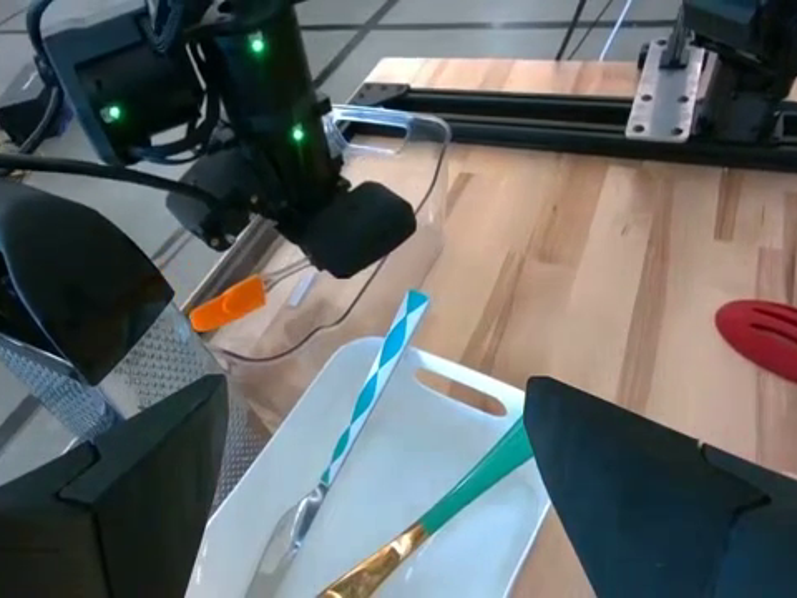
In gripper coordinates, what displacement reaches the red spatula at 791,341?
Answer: right by 28.8 centimeters, down by 8.5 centimeters, forward by 21.9 centimeters
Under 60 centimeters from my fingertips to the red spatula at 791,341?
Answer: yes
